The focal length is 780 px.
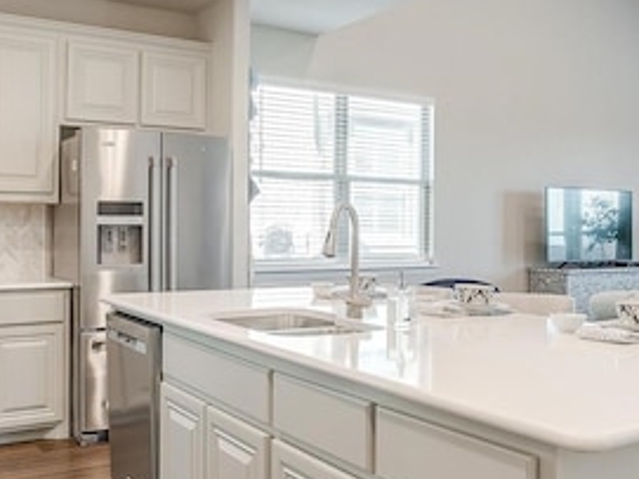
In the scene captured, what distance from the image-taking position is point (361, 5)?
16.7 feet

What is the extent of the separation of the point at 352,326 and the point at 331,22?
11.9 feet

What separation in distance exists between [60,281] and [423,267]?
3.13 meters

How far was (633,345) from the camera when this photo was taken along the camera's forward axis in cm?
205

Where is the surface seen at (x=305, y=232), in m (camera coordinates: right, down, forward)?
(-0.11, -0.05, 6.10)

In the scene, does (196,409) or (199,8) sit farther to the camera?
(199,8)

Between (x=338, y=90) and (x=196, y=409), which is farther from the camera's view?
(x=338, y=90)

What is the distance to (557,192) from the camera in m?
7.06

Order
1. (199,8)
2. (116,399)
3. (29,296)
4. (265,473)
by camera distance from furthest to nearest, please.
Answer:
(199,8) > (29,296) > (116,399) > (265,473)

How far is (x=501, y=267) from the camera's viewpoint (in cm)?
709

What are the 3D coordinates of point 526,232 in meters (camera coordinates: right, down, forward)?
(1.94, -0.06, 7.27)

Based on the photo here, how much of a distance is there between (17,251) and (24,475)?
1493 millimetres

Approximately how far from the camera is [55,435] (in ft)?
14.7

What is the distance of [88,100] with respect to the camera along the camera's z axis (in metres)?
4.71

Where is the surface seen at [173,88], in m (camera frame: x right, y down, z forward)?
(-0.92, -0.95, 5.00)

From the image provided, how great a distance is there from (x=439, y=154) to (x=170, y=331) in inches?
173

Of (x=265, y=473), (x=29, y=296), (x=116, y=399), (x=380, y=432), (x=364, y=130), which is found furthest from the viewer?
(x=364, y=130)

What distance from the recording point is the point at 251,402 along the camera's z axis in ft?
7.15

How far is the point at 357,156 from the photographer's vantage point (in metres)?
6.31

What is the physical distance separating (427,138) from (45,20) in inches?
128

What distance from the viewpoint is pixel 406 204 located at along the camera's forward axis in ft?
21.6

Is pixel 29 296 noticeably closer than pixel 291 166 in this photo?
Yes

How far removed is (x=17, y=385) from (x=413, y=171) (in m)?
3.64
